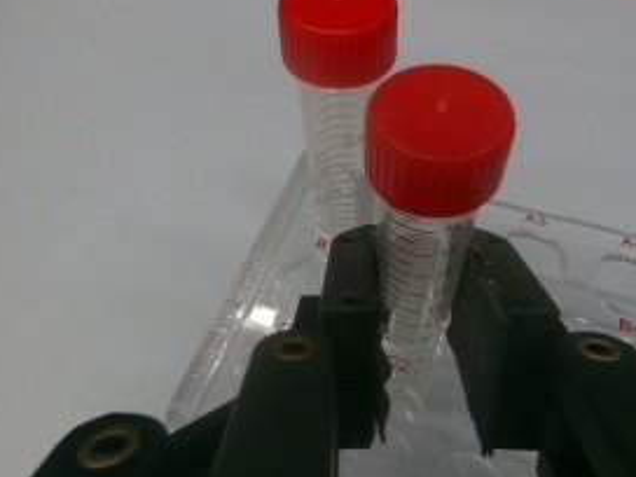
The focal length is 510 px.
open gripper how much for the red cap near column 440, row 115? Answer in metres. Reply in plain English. To fit around the red cap near column 440, row 115, the fingers should spread 0.016 m.
